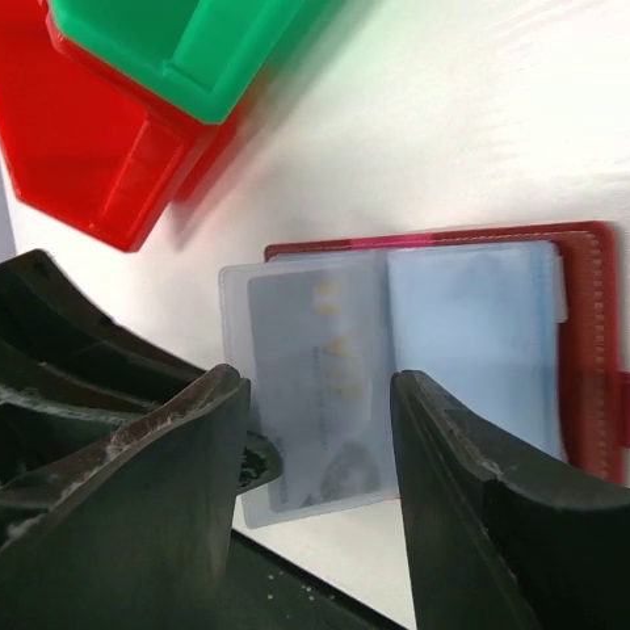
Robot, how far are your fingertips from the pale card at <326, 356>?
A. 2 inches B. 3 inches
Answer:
A
